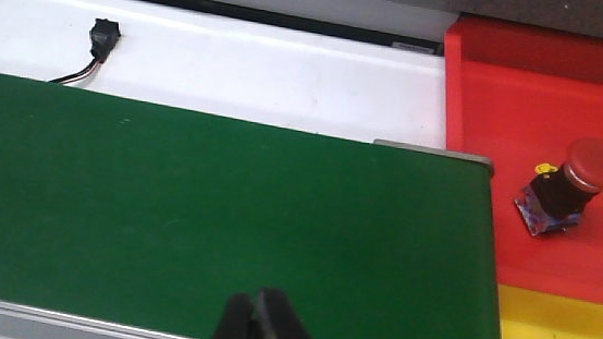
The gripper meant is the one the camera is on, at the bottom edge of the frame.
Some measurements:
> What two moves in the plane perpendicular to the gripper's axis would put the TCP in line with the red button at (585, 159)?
right by 8.2 in; down by 1.3 in
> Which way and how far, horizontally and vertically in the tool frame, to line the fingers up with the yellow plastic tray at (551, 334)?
right by 7.7 in; down by 5.7 in
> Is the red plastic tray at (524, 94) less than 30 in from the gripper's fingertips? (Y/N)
Y
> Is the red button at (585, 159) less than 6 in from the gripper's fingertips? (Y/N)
N
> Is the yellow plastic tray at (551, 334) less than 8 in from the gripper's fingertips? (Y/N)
N
